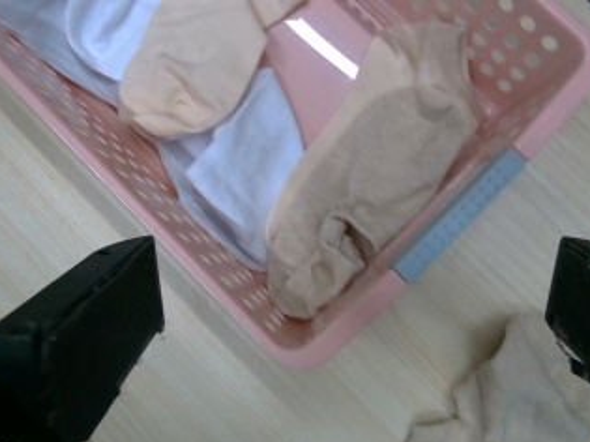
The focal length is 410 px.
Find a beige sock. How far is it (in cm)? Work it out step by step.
Position in the image: (381, 169)
Edges: (286, 314), (458, 28)
Apparent span = sqrt((458 - 286)^2 + (314 - 28)^2) = 334 px
Physical span: about 19.6 cm
Depth = focal length * physical span / apparent span = 410 * 19.6 / 334 = 24.1 cm
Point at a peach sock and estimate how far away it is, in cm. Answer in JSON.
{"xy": [193, 64], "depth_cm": 25.1}
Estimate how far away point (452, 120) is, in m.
0.243
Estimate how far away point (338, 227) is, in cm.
22.9
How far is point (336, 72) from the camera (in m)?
0.274
